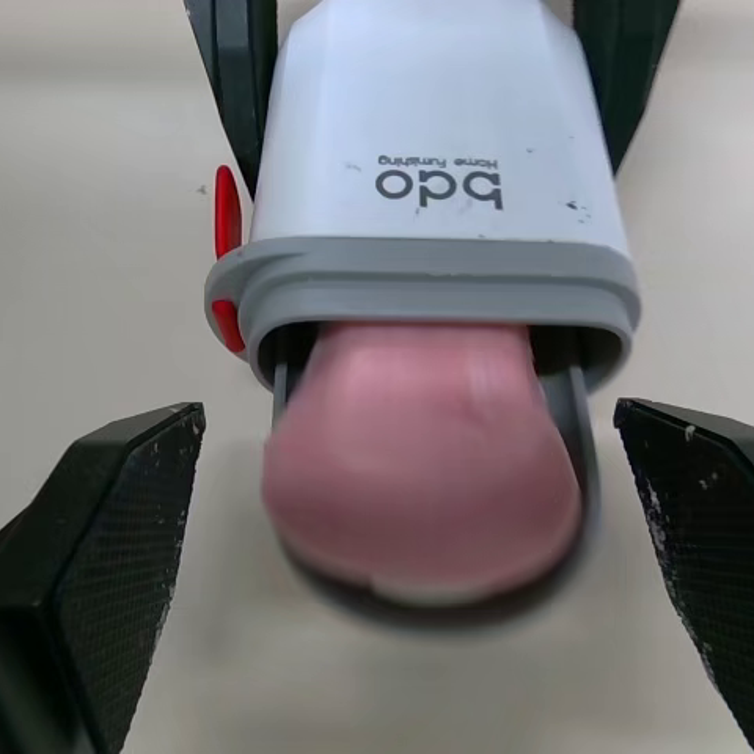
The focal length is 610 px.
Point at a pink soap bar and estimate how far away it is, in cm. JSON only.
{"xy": [423, 473], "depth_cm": 8.1}
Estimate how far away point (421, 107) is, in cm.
10.3
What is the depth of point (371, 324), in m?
0.095
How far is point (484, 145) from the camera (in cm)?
9.9
